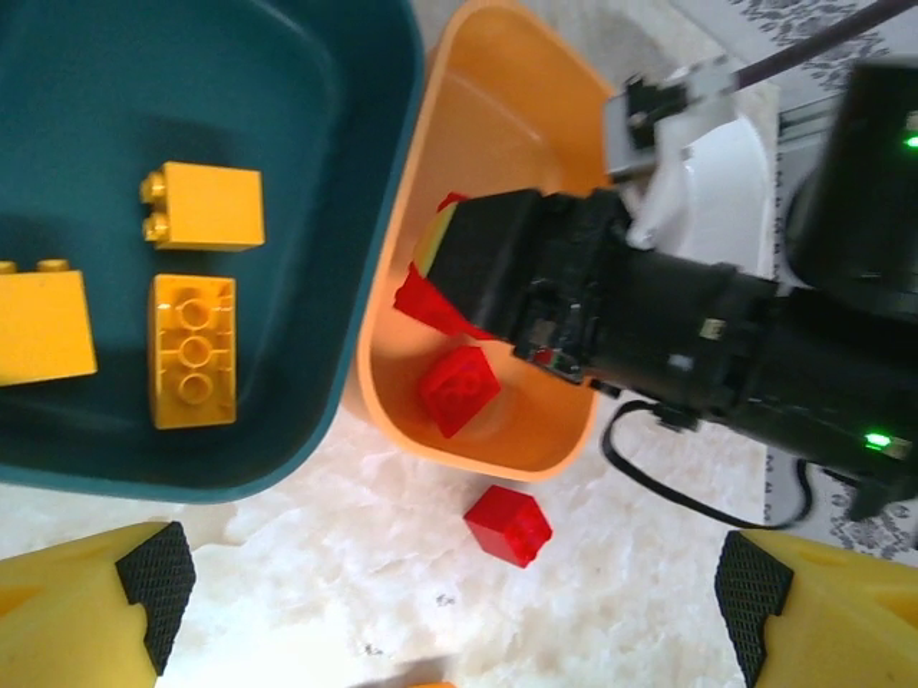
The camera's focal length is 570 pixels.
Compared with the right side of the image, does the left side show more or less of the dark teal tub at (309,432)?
more
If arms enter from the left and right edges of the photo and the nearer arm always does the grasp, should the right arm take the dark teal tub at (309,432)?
no
